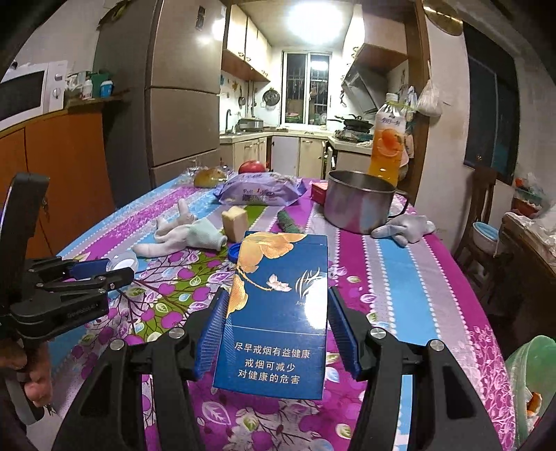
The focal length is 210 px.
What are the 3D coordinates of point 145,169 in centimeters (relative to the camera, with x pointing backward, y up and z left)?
(-75.9, 29.3, 57.5)

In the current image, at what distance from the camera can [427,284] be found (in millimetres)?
253

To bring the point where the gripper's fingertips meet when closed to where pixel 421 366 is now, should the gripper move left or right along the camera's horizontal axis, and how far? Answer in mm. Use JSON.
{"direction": "right", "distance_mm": 56}

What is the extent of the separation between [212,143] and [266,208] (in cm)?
88.9

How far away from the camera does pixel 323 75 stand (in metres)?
2.69

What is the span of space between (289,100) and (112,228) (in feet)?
11.52

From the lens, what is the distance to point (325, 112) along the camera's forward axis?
9.925 ft

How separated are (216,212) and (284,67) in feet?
11.66

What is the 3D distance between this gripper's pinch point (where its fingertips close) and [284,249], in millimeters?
29

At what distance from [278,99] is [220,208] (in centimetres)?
327.6

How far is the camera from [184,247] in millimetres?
308

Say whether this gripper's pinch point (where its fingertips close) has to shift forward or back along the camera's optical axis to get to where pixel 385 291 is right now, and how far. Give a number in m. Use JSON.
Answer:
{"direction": "forward", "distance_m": 0.118}

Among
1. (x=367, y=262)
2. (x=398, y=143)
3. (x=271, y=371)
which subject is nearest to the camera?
(x=271, y=371)

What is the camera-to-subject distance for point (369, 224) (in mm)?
363

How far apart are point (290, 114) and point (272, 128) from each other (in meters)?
0.44

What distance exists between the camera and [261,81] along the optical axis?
2.77 m

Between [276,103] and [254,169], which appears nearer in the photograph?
[254,169]

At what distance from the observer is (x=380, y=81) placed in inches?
61.24

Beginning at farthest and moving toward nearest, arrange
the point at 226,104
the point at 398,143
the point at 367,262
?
the point at 226,104
the point at 398,143
the point at 367,262

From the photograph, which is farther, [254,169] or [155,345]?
[254,169]

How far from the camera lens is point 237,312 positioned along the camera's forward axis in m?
0.11

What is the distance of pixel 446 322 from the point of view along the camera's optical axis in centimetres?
19.1

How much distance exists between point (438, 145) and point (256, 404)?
156.6 cm

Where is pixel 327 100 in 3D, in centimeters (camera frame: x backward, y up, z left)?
(-290.8, 224.5, -81.0)

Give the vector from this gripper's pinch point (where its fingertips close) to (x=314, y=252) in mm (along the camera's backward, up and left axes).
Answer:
(-1, 27, -21)

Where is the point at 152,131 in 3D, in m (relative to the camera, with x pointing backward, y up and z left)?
(-0.674, 0.425, 0.505)

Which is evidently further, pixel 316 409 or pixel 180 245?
pixel 180 245
